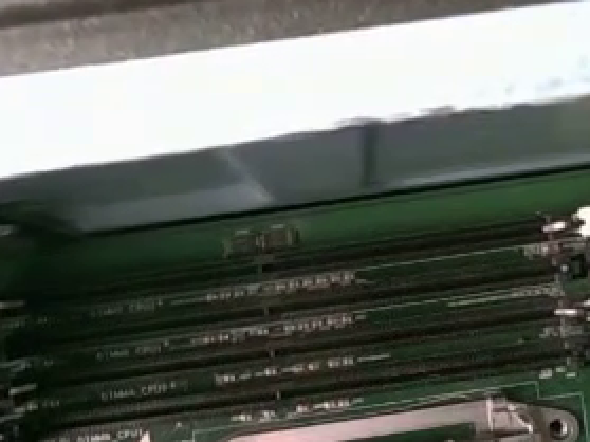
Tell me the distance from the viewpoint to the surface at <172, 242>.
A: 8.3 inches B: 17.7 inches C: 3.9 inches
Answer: A
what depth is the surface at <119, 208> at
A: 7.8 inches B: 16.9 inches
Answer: A
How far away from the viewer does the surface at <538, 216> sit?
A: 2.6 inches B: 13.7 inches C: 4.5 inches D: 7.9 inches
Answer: D
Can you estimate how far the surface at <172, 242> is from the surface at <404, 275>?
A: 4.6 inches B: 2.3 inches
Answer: B
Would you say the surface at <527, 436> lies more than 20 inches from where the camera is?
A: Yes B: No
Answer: B
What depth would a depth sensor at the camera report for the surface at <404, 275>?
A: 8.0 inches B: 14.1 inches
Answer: A
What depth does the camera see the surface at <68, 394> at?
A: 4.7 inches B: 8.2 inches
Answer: B
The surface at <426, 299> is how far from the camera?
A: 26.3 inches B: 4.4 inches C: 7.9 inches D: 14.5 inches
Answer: C
